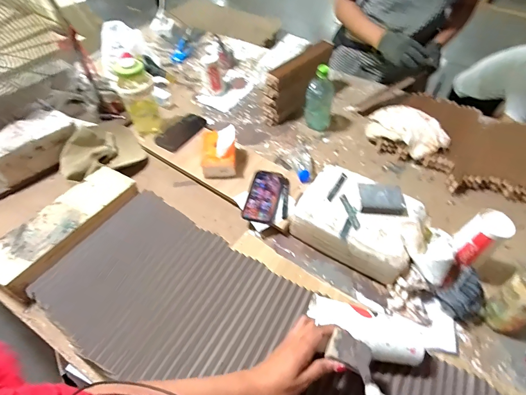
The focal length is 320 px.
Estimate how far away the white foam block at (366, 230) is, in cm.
74.0
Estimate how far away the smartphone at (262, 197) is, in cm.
82.0
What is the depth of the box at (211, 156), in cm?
87.8
